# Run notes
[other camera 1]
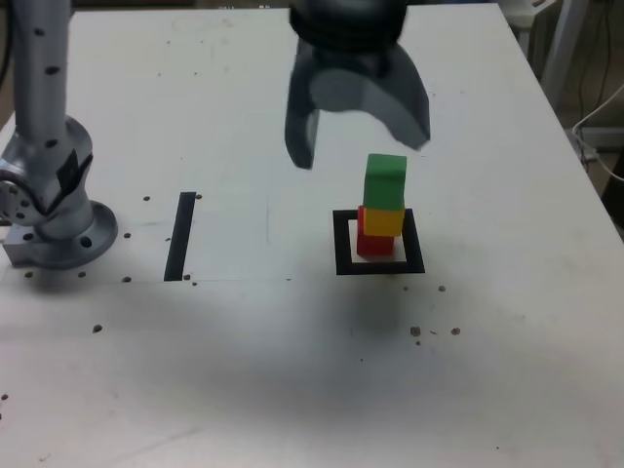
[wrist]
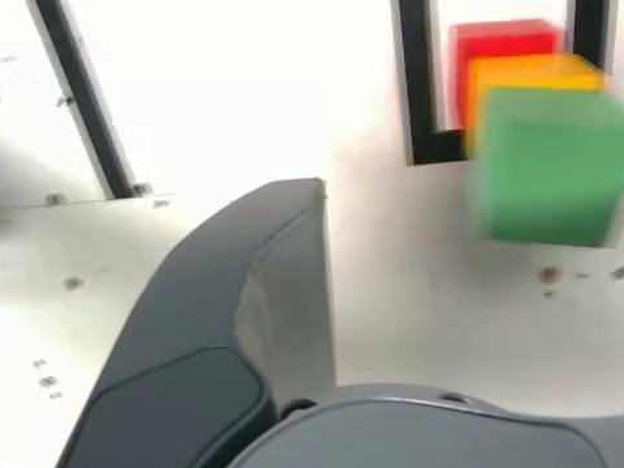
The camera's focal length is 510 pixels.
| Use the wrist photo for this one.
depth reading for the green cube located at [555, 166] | 13.9 cm. |
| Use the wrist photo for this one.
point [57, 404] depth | 43.8 cm. |
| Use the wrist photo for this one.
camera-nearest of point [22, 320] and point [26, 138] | Point [26, 138]. |
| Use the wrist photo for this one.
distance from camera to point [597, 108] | 14.6 cm. |
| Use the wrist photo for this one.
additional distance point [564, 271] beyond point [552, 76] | 11.9 cm. |
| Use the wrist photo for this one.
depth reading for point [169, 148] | 29.9 cm. |
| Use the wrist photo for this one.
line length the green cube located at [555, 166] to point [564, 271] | 17.8 cm. |
